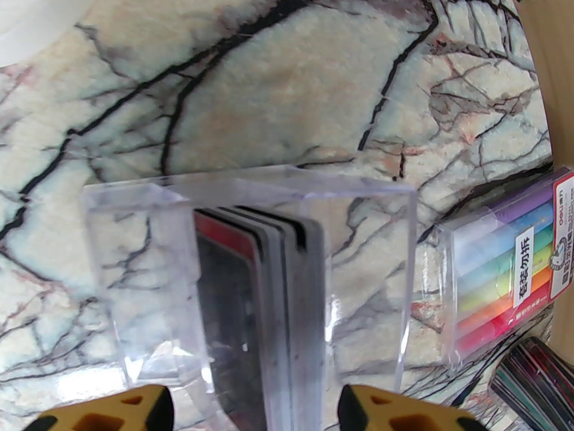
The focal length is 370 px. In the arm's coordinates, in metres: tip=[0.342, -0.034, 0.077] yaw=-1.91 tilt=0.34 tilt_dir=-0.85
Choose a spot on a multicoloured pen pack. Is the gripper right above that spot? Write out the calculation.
Multicoloured pen pack: pixel (511, 282)
Where the gripper would land: (237, 271)
Offset right in the picture ~ 0.161 m
Offset up in the picture ~ -0.022 m
Picture right, in the arm's axes = (cos(yaw), sin(yaw)) = (cos(-1.91), sin(-1.91)) = (-0.333, -0.943)
Picture up, in the arm's axes = (-sin(yaw), cos(yaw)) = (0.943, -0.333)
Move = offset right * picture right + offset up * picture up = 0.161 * (-0.333, -0.943) + (-0.022) * (0.943, -0.333) = (-0.074, -0.144) m
Target = tip + move = (0.342, -0.034) + (-0.074, -0.144) = (0.268, -0.178) m
Length of the move = sqrt((-0.074)**2 + (-0.144)**2) = 0.162 m
Lined up (within 0.02 m)? 0.162 >= 0.02, so no
